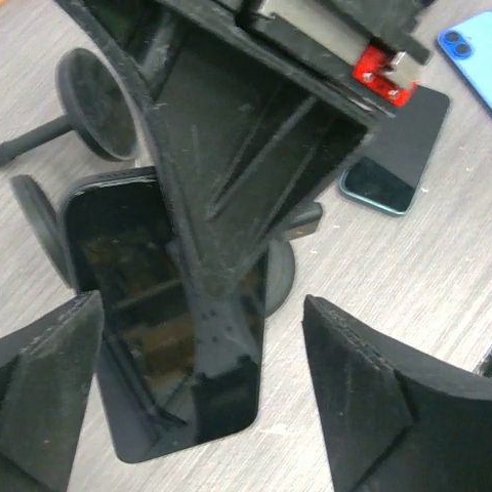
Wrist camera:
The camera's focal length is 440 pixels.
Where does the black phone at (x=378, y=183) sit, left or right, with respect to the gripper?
right

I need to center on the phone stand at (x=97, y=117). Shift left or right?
left

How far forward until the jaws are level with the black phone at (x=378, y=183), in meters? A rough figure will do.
0.25 m

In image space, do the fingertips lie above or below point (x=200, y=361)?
above

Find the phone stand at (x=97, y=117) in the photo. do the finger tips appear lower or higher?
lower

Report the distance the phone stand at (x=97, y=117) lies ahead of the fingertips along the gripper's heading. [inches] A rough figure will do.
11 in

